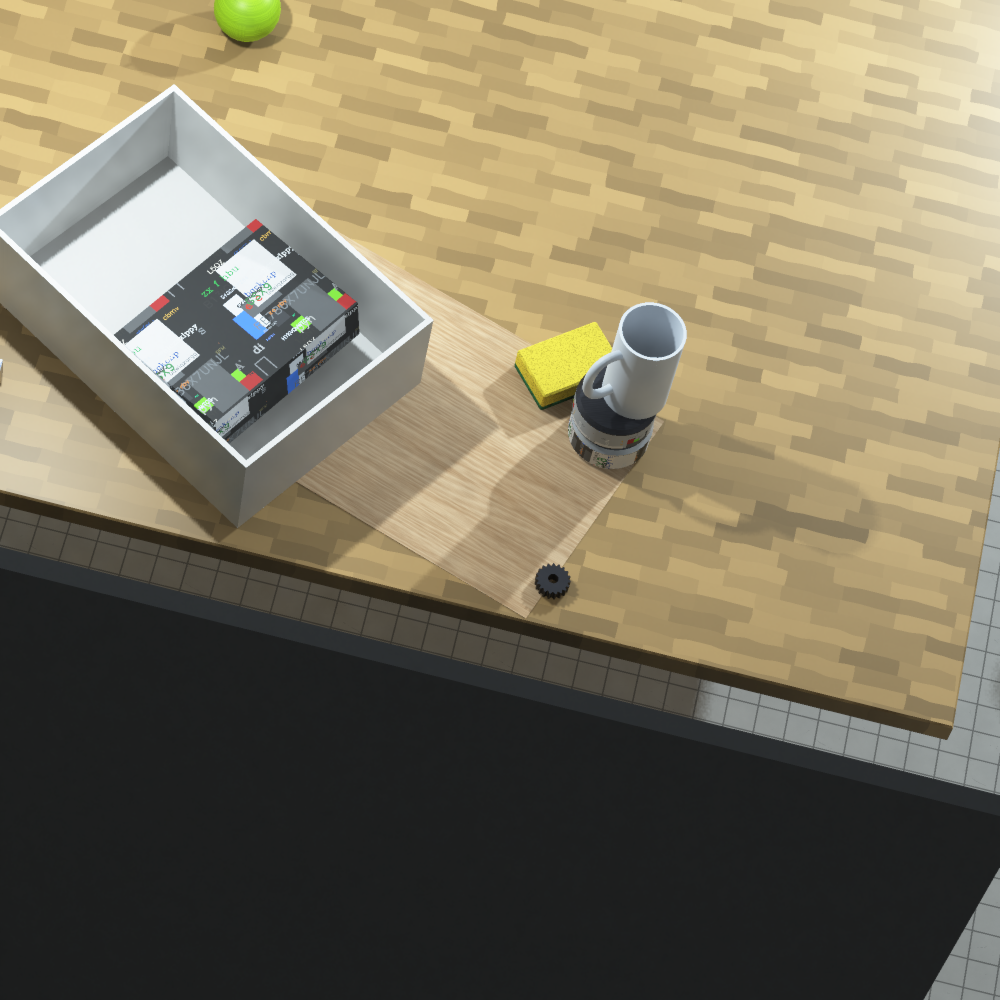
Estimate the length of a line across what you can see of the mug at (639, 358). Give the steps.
Real span ≈ 7.0 cm
Opposite edges: (614, 344), (673, 377)
Span in the image = √((673 - 614)² + (377 - 344)²) = 68 px
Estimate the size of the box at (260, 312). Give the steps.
Real span ≈ 19.9 cm
Opposite edges: (171, 389), (314, 268)
Span in the image = √((314 - 171)² + (389 - 268)²) = 187 px
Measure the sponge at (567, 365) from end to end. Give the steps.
Real span ≈ 9.9 cm
Opposite edges: (524, 382), (611, 349)
Span in the image = √((611 - 524)² + (382 - 349)²) = 93 px
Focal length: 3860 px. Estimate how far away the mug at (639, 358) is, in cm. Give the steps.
Distance = focal length · real span / span in the image = 3860 · 7.0 / 68 = 397.4 cm
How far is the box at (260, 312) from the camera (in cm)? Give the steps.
Distance = focal length · real span / span in the image = 3860 · 19.9 / 187 = 410.8 cm
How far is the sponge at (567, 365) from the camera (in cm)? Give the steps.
Distance = focal length · real span / span in the image = 3860 · 9.9 / 93 = 410.9 cm
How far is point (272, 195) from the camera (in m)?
3.947
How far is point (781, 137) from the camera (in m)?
4.188
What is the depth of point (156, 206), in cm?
403.4
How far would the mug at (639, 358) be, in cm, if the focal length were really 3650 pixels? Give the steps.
Distance = focal length · real span / span in the image = 3650 · 7.0 / 68 = 375.7 cm
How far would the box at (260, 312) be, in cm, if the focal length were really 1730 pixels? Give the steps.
Distance = focal length · real span / span in the image = 1730 · 19.9 / 187 = 184.1 cm
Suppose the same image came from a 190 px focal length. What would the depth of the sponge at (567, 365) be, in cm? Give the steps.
Distance = focal length · real span / span in the image = 190 · 9.9 / 93 = 20.2 cm
